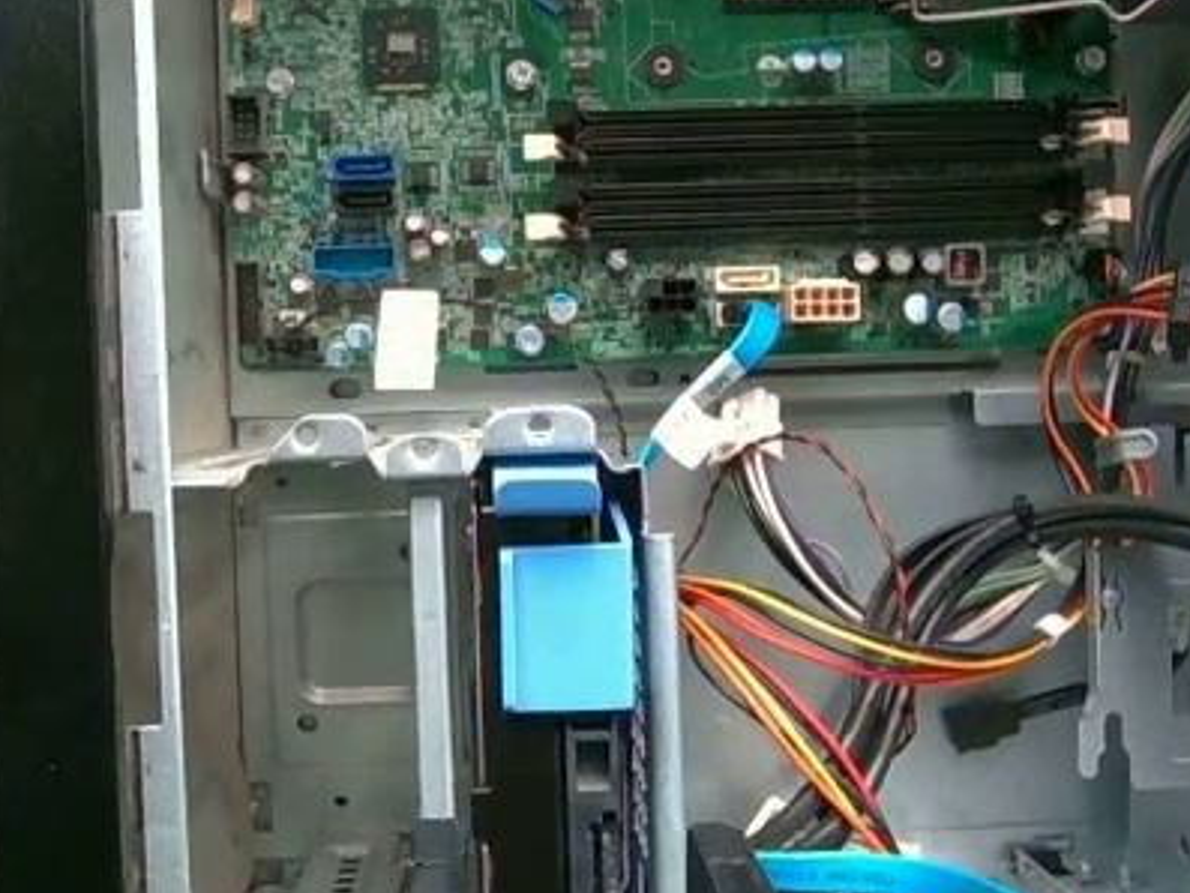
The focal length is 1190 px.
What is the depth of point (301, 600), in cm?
33.7
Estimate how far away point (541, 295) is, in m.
0.321
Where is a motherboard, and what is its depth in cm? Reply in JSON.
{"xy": [657, 7], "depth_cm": 32.1}
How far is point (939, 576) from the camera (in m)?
0.290
